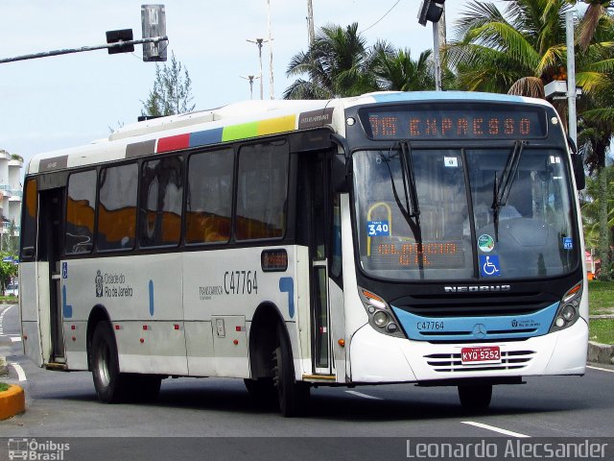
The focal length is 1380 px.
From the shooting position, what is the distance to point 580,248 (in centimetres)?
1318

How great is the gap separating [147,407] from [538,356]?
5.79 m

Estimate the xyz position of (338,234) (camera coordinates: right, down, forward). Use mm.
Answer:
(293, 41, 12984)

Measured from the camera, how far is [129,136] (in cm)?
1781

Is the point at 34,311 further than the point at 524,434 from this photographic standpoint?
Yes

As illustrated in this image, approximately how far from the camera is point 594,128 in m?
48.0

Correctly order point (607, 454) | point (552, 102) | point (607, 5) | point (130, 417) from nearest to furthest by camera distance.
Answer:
point (607, 454)
point (130, 417)
point (607, 5)
point (552, 102)

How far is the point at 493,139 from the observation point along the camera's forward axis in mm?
13180

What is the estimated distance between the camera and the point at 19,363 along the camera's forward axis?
28.3m

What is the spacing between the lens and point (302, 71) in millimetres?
57469

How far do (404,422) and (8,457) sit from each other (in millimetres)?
3811

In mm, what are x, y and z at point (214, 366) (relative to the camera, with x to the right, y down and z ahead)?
(-1011, 1482, 15094)

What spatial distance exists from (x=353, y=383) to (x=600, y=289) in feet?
103

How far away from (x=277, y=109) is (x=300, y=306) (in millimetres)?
2450

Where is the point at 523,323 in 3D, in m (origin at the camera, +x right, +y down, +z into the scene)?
(2.00, 0.85, 12.77)

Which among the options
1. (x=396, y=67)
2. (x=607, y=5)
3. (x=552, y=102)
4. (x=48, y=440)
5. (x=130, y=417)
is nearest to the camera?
(x=48, y=440)

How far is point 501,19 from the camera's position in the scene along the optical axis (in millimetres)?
41750

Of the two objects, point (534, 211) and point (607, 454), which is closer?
point (607, 454)

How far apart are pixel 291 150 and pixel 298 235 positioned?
88cm

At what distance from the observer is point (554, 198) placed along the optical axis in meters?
13.2

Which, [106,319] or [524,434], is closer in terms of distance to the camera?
[524,434]

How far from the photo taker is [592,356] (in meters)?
22.7

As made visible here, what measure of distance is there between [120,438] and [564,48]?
29797mm
